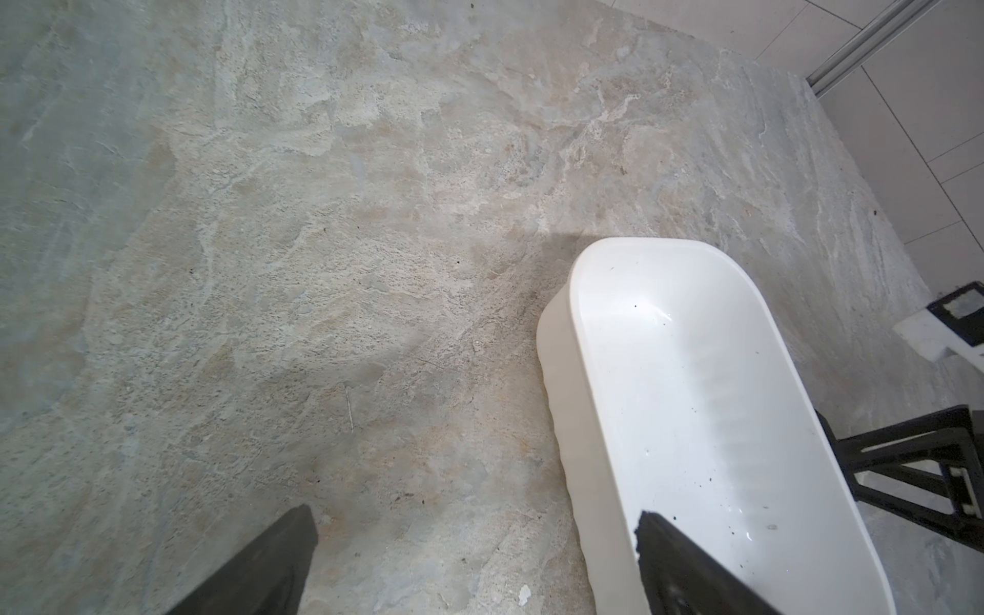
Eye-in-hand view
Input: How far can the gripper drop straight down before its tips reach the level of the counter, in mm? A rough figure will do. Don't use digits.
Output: One hundred two millimetres.
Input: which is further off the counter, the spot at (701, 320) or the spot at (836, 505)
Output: The spot at (836, 505).
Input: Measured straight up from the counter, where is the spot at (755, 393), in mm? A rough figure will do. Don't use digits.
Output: Thirty-five millimetres.
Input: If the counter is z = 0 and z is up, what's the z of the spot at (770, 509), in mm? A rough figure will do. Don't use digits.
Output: Eighteen millimetres.
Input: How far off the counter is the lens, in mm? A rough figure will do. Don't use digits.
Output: Two hundred two millimetres.
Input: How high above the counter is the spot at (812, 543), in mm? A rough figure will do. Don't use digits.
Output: Thirty-six millimetres.
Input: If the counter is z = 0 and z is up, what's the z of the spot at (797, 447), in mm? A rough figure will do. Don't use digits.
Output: Forty-seven millimetres.
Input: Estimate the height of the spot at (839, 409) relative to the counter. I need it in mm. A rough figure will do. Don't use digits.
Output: Zero millimetres.
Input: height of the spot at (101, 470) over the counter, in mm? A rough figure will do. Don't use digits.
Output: Zero millimetres.
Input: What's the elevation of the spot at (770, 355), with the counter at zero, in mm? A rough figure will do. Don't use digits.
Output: Fifty-three millimetres.
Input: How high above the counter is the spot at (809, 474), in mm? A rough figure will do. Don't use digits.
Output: Forty-seven millimetres.
